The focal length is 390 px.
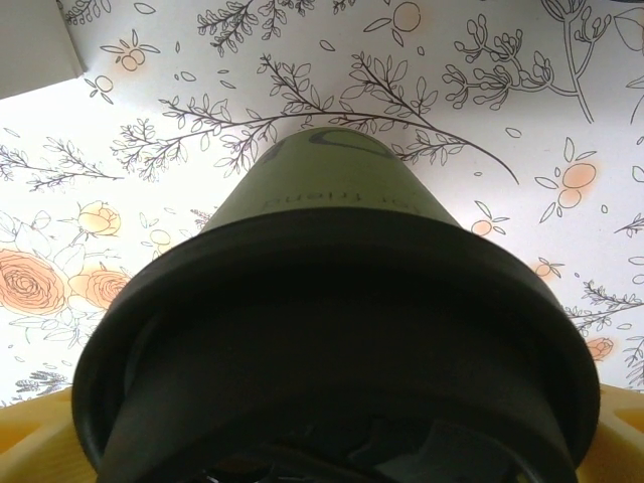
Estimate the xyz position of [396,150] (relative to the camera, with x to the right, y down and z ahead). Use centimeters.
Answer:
(2.8, -3.5, 15.3)

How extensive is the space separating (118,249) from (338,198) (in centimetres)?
14.3

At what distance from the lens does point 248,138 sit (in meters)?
0.150

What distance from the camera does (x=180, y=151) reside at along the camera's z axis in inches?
6.02

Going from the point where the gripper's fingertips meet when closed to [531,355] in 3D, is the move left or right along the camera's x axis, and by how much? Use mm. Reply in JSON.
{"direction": "right", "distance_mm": 33}

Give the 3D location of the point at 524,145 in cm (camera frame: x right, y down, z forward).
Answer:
(7.7, -3.7, 15.1)

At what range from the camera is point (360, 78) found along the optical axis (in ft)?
0.457

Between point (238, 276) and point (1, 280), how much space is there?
0.191m

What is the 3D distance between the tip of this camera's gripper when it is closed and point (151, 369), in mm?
47

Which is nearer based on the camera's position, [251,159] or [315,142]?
[315,142]

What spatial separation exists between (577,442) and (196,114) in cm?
14.6

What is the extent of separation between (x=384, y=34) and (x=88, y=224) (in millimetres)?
143

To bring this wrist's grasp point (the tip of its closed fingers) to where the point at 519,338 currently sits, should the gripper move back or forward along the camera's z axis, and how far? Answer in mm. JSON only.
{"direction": "back", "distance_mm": 31}

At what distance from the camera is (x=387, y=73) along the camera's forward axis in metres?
0.138

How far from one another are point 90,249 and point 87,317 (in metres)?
0.043

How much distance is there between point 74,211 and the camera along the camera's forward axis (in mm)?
166

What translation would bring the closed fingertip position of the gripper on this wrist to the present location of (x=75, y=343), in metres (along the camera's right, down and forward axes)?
(-0.133, 0.019, 0.112)

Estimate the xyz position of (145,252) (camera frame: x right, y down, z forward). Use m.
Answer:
(-0.081, 0.005, 0.176)

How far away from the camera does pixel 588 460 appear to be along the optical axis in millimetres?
68

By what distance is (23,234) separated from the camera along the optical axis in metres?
0.172

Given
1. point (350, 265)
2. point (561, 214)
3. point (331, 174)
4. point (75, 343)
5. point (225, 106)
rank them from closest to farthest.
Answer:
1. point (350, 265)
2. point (331, 174)
3. point (225, 106)
4. point (561, 214)
5. point (75, 343)

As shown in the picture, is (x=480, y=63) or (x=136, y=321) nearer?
(x=136, y=321)

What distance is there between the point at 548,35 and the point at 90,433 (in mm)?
170

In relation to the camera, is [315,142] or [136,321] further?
[315,142]

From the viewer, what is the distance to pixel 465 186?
160mm

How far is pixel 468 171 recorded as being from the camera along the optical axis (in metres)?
0.157

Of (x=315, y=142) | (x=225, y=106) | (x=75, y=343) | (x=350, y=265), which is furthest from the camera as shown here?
(x=75, y=343)
